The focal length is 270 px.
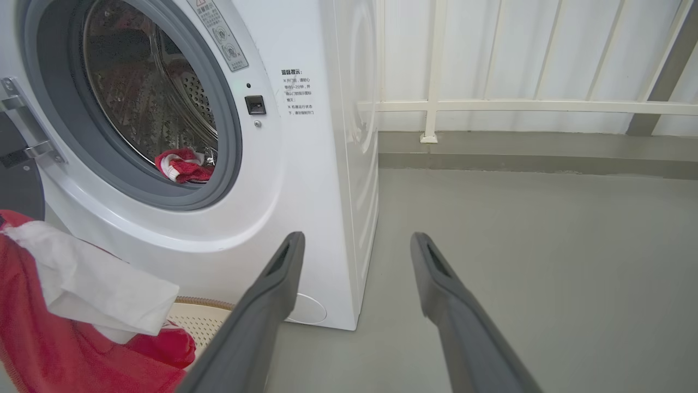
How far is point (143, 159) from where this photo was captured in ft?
1.72

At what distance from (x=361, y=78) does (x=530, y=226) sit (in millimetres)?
709

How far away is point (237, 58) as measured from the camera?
0.30 metres

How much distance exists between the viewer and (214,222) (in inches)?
18.48

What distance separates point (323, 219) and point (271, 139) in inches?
5.10

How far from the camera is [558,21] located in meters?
0.89

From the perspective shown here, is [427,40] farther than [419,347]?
Yes

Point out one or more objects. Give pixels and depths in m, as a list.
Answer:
- white railing [431, 103]: 1.149 m

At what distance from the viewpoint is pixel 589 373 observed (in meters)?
0.47

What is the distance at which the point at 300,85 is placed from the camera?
0.29m

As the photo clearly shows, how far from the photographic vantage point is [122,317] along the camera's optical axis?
0.786ft

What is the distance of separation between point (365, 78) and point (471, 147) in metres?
0.85

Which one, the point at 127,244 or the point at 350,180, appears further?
the point at 127,244

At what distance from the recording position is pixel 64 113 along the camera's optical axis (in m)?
0.41

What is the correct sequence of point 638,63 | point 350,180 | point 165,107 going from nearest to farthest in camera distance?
point 350,180 → point 165,107 → point 638,63

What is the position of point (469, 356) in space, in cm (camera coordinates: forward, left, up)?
(6.4, -3.0, -3.4)

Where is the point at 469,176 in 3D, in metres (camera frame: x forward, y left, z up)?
(1.098, -0.505, 0.173)

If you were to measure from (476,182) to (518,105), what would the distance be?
37.6 cm
